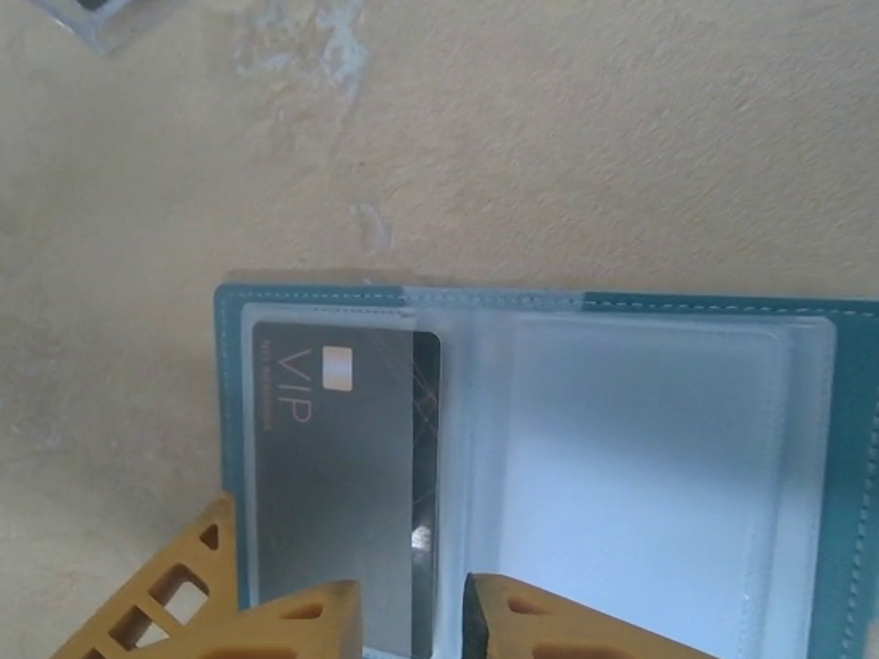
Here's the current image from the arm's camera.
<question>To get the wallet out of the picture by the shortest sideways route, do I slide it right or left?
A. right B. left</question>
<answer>A</answer>
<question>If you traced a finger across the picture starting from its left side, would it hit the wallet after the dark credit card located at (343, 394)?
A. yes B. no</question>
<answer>A</answer>
